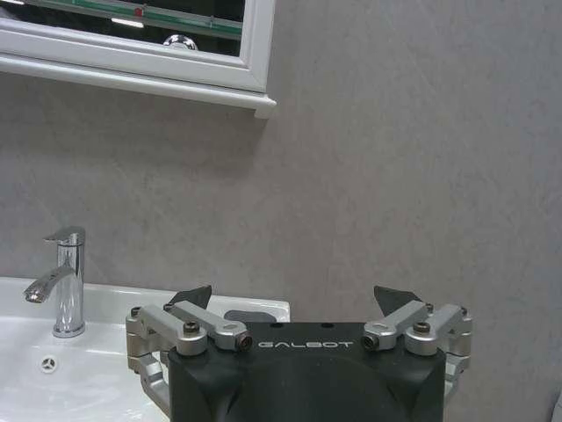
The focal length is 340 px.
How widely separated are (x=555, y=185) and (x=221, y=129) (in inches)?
28.63

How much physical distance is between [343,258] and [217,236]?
10.54 inches

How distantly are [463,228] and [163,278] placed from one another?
640mm

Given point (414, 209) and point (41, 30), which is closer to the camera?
point (41, 30)

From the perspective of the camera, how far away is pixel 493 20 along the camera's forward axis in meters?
0.68

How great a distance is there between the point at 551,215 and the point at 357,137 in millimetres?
476

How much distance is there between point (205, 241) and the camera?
685 millimetres

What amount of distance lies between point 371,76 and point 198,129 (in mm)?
355

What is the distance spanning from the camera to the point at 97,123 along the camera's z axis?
24.99 inches

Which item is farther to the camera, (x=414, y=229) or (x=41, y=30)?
(x=414, y=229)

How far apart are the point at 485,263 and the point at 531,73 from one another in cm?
41.1

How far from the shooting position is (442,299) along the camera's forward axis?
2.479 feet

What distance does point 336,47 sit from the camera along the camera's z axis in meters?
0.66

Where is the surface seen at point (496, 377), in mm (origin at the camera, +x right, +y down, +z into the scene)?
(511, 384, 786)

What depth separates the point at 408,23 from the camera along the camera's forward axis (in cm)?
66.9

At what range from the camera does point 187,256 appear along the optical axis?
68.5cm

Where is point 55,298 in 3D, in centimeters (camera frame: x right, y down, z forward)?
(-41.6, 16.1, 63.6)

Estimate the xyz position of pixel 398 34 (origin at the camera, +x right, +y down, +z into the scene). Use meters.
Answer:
(0.240, -0.352, 0.670)

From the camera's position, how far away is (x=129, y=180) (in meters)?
0.65

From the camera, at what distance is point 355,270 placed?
0.73m
